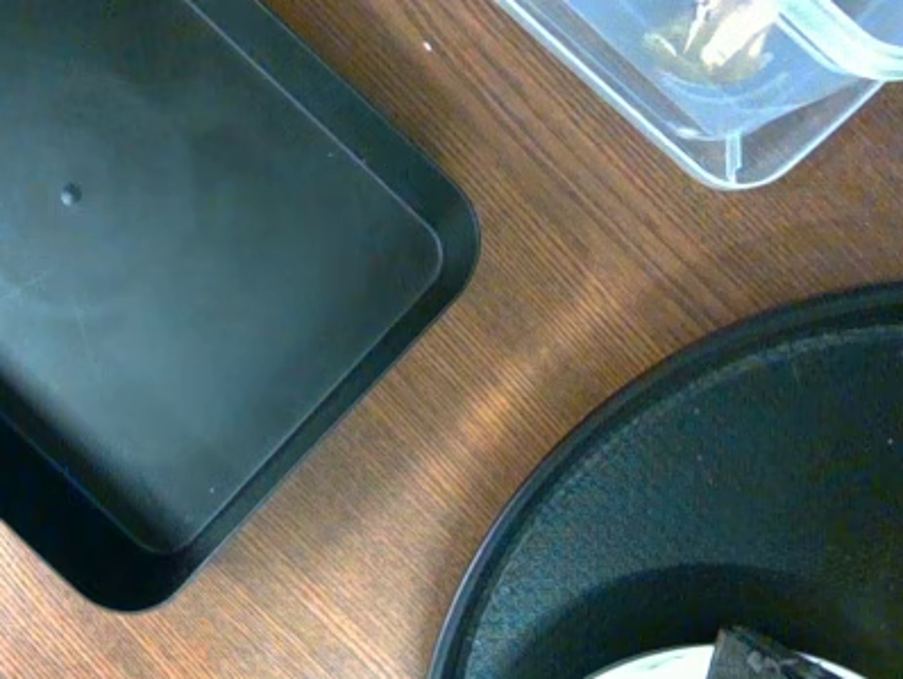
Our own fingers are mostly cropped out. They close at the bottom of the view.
By how much should the gripper move forward to bring its tips level with the shallow black tray at (774, 496) (centimeters)? Round it. Return JSON. -> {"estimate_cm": 16}
If I wanted my jaws lined up with the shallow black tray at (774, 496), how far would I slide sideways (centimeters)? Round it. Return JSON. Use signs: + is left. -> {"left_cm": -16}
